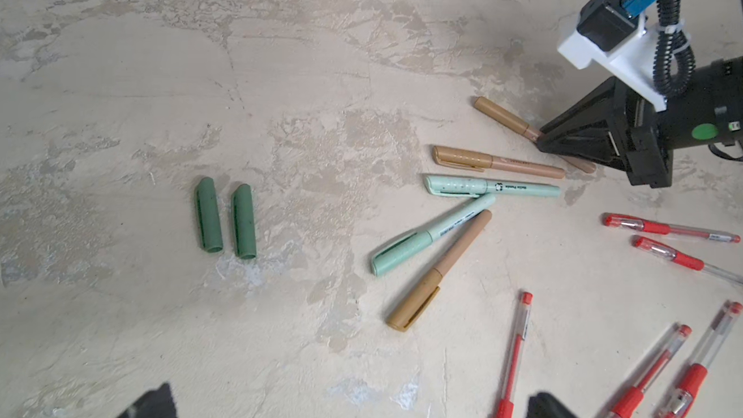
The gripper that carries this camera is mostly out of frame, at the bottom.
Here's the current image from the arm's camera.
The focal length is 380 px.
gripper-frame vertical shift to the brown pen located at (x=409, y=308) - 11.8 cm down
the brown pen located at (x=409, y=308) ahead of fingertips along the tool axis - 16.7 cm
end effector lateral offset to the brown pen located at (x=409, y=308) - 5.1 cm right
